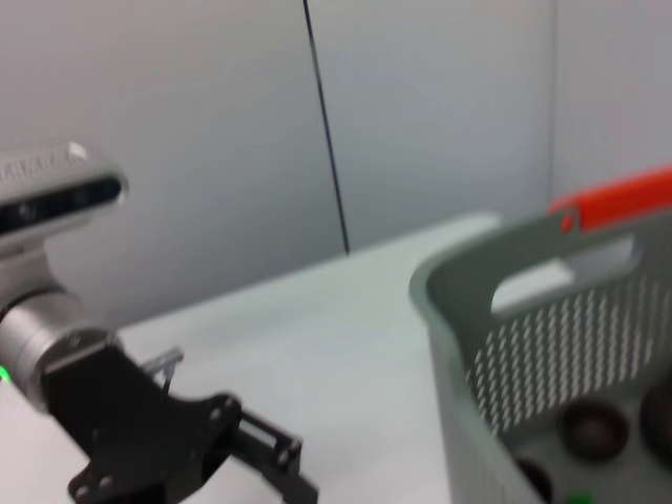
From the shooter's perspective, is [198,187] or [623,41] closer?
[623,41]

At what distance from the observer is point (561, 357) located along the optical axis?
0.46m

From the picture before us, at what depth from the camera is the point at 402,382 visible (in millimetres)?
568

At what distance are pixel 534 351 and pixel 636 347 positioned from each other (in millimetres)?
89

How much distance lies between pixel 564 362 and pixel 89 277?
571mm

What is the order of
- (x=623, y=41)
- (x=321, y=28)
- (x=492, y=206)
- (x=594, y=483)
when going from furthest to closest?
(x=492, y=206), (x=321, y=28), (x=623, y=41), (x=594, y=483)

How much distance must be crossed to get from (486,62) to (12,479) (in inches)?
25.34

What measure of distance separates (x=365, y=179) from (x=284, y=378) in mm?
313

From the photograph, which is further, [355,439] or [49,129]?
[49,129]

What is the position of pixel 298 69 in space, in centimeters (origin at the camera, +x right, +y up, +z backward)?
(-4.9, 21.3, -72.9)

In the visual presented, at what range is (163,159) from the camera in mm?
733

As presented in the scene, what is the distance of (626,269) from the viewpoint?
444mm

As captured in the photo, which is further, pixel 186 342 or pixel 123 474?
pixel 186 342

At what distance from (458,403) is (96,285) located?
1.958 feet

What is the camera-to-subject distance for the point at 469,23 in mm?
722

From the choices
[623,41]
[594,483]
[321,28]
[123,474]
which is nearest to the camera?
[123,474]

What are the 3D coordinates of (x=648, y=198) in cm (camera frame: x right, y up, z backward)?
(20.2, 3.8, -42.3)

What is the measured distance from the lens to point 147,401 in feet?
1.17

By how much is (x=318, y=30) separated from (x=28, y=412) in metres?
0.49

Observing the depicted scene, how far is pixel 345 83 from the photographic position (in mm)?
745

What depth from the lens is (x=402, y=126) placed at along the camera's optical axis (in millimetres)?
780

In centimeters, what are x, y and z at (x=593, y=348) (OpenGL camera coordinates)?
(18.3, -6.7, -46.7)

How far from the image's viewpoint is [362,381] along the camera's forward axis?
0.58 m
